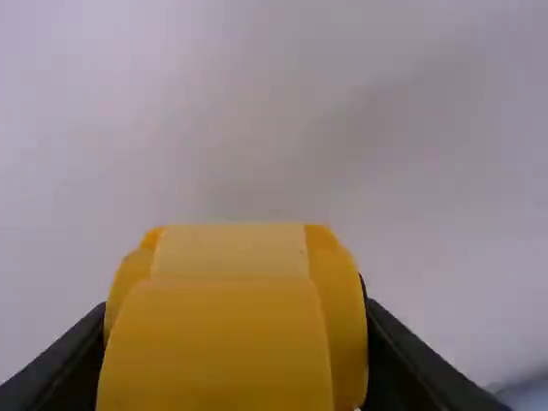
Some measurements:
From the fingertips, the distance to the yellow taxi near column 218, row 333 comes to 0.037 m.
